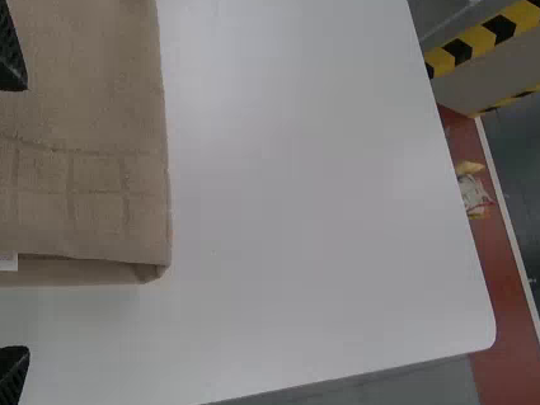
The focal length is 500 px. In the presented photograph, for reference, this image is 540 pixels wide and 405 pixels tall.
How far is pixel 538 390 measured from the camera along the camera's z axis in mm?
2569

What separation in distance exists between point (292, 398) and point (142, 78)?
4.185ft

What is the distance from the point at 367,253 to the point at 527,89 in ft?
9.09

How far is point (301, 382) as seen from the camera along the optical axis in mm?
358

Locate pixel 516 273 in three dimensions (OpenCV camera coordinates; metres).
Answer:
(1.350, 0.395, 2.856)

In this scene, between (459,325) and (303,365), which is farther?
(459,325)

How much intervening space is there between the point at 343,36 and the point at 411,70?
13.4 centimetres

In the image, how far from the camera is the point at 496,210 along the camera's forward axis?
9.652ft

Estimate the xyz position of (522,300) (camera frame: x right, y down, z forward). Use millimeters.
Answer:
(1360, 532, 2802)

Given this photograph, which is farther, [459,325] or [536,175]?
[536,175]

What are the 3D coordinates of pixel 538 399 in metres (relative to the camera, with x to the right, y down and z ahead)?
(1.313, 0.973, 2.536)

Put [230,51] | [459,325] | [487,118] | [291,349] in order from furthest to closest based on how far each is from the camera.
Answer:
[487,118]
[459,325]
[230,51]
[291,349]

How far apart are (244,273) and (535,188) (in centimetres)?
366.3

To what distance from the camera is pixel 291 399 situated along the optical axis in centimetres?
141.0

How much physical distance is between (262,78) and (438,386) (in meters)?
1.84

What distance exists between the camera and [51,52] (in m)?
0.29

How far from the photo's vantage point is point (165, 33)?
0.38 meters

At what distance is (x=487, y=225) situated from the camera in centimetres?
279.0

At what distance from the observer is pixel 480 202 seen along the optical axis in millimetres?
2085

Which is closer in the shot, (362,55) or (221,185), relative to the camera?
(221,185)

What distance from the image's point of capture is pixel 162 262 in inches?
11.13

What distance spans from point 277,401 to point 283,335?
1.11 metres

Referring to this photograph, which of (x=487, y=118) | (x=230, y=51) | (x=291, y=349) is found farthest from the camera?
(x=487, y=118)
